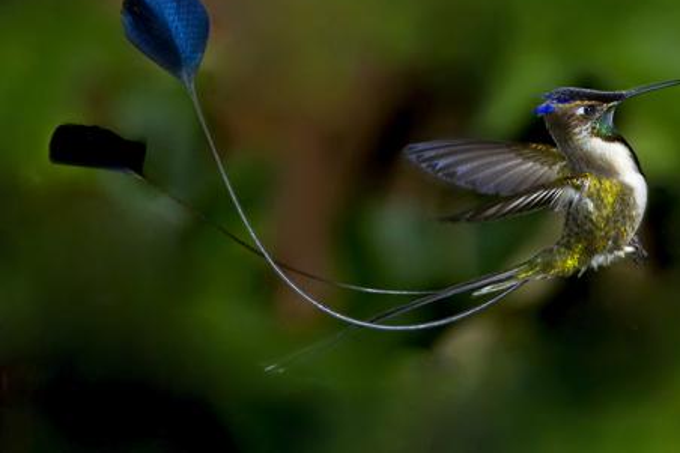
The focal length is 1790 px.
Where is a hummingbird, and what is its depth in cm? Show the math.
Pixel: (555, 182)
Edges: (408, 158), (646, 182)
Size in the image = √((646 − 408)² + (182 − 158)²) = 239 px
Physical size ≈ 5.1 cm
Depth = focal length × physical size ÷ size in the image = 1790 × 5.1 ÷ 239 = 38.2 cm
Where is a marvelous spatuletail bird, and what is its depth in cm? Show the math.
Pixel: (480, 167)
Edges: (65, 127), (638, 221)
Size in the image = √((638 − 65)² + (221 − 127)²) = 581 px
Physical size ≈ 12.6 cm
Depth = focal length × physical size ÷ size in the image = 1790 × 12.6 ÷ 581 = 38.8 cm
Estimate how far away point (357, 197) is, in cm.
43.8
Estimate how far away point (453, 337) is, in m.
0.438
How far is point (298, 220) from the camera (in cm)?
44.0
